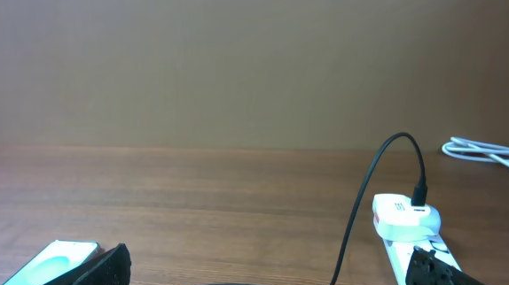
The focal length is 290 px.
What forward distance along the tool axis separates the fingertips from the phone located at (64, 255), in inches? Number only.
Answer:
7.5
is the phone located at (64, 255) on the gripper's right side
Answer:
no
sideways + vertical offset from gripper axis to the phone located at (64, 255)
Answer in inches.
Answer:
left: 9.9, down: 7.1
